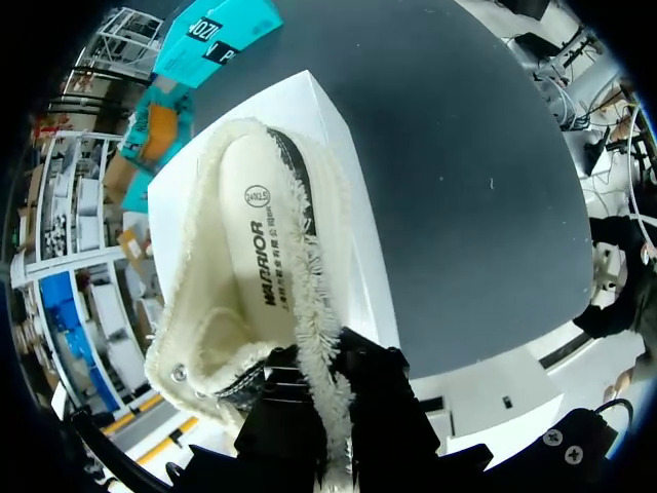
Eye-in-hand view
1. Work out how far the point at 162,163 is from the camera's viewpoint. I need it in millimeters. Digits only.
1145
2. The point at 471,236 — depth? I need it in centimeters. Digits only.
24.6
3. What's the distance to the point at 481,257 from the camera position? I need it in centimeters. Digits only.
24.4
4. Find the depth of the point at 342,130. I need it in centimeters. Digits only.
21.7
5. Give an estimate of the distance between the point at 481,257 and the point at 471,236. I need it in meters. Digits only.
0.032
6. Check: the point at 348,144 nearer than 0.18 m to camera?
no
